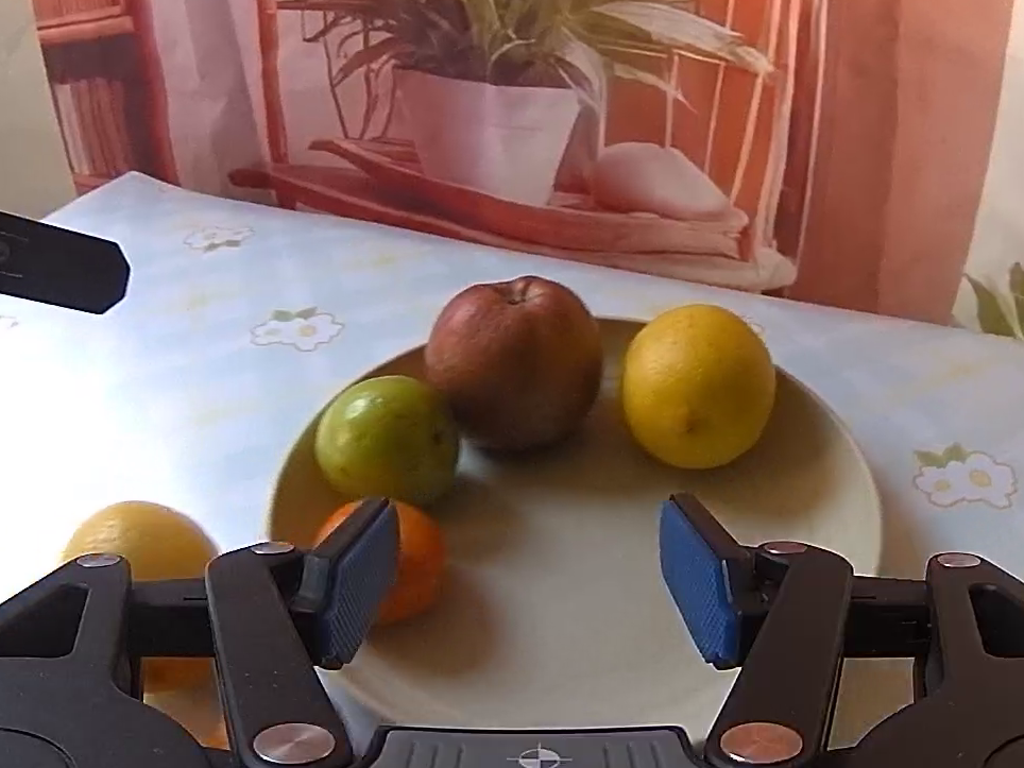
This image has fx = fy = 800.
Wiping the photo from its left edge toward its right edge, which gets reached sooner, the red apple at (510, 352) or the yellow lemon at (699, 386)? The red apple
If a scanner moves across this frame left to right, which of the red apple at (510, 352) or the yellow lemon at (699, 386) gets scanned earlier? The red apple
